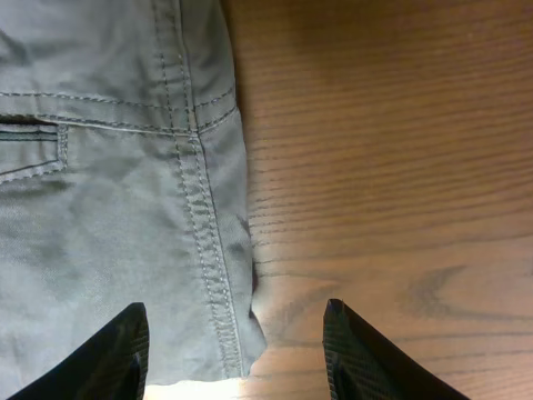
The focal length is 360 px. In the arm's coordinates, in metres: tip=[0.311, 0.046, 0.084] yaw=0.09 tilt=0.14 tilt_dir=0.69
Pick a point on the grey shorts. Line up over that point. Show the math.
Grey shorts: pixel (64, 157)
Spot straight below the gripper: (212, 204)
Gap right in the picture ~ -0.069 m
Gap up in the picture ~ 0.025 m
Picture right, in the arm's axes = (cos(yaw), sin(yaw)) = (cos(0.09), sin(0.09)) = (0.996, 0.090)
Picture up, in the arm's axes = (-sin(yaw), cos(yaw)) = (-0.090, 0.996)
Move = gap right * picture right + gap up * picture up = -0.069 * (0.996, 0.090) + 0.025 * (-0.090, 0.996) = (-0.071, 0.019) m
Target = tip + move = (0.311, 0.046) + (-0.071, 0.019) = (0.240, 0.065) m
Length of the move = sqrt((-0.071)**2 + 0.019**2) = 0.073 m
Lined up to begin with (within 0.02 m)? 0.073 >= 0.02, so no
